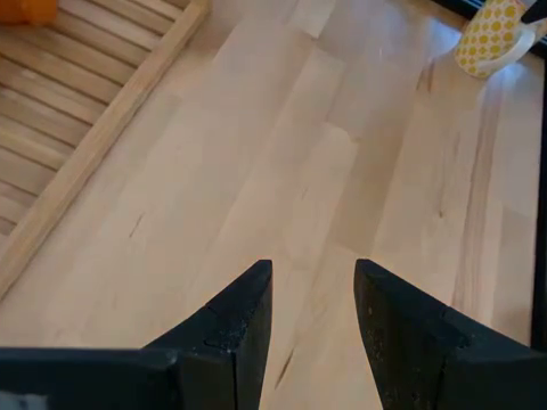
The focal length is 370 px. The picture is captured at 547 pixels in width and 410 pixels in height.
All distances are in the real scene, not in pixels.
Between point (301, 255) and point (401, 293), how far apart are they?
0.883ft

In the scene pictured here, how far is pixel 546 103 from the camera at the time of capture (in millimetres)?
537

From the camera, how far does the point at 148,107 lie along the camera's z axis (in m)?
0.371

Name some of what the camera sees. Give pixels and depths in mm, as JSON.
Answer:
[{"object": "yellow-patterned mug", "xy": [491, 33], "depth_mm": 457}]

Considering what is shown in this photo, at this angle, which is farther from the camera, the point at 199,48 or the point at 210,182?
the point at 199,48

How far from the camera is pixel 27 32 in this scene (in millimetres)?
367

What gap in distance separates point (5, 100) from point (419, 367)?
399mm

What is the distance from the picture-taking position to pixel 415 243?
38.4 centimetres

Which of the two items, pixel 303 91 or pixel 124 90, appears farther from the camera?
pixel 303 91

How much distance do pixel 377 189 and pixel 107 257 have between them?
274 millimetres

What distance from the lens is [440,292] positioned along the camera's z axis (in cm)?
36.9

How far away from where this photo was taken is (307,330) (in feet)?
1.055

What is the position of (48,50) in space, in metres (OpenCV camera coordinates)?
(-0.222, -0.152, 0.365)

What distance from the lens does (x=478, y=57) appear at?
48.7cm

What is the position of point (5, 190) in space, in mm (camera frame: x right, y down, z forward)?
(-222, -12, 304)

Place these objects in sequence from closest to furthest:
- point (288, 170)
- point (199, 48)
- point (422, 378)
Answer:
point (422, 378) < point (288, 170) < point (199, 48)

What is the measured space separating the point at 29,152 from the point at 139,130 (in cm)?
9.5

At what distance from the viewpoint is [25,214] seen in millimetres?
299
